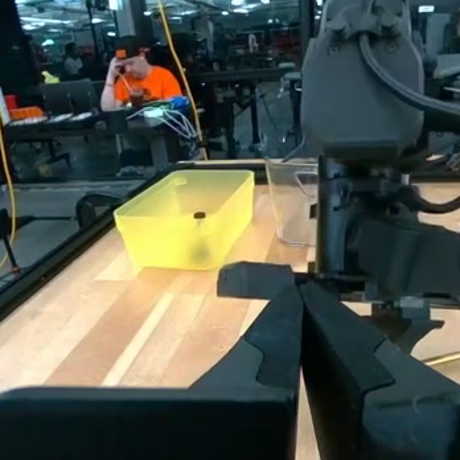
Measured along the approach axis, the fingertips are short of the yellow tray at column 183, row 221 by 13.6 in.
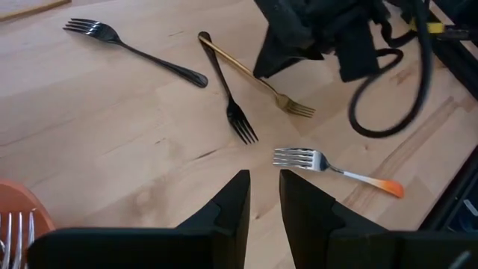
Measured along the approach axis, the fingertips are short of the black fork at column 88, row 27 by 8.1 in.
